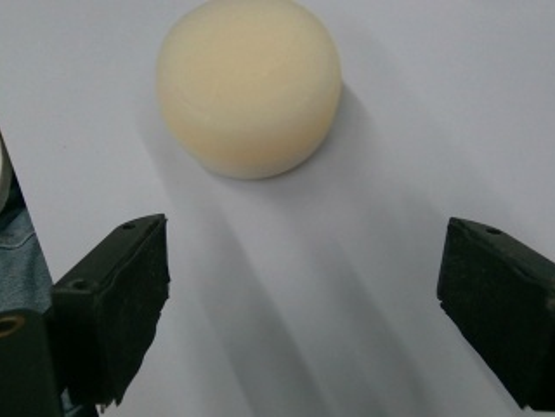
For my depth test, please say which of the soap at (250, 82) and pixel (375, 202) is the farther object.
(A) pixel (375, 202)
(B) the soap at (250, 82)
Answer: A
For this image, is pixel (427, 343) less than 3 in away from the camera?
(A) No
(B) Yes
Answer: A
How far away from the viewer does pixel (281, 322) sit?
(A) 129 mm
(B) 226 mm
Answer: A
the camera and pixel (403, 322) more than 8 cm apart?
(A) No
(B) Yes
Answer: B
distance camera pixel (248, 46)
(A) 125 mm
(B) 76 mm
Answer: A
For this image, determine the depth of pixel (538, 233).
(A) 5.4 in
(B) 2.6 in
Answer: A
